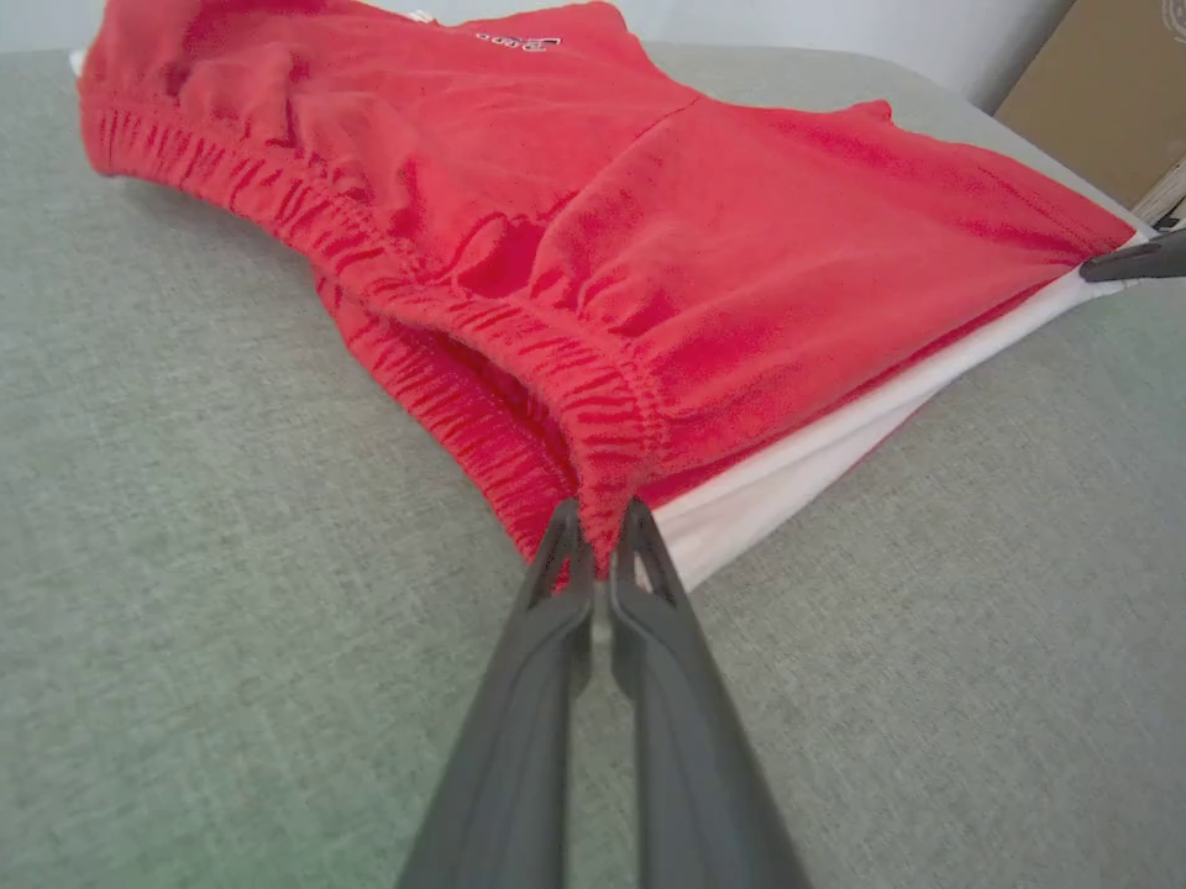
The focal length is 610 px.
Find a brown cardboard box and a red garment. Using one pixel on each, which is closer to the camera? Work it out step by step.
Brown cardboard box: at (1149, 66), depth ≈ 73.2 cm
Red garment: at (633, 263), depth ≈ 16.1 cm
Depths: 16.1 < 73.2
Closer: red garment
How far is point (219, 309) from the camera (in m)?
0.151
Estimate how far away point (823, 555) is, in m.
0.156
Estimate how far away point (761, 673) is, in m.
0.134
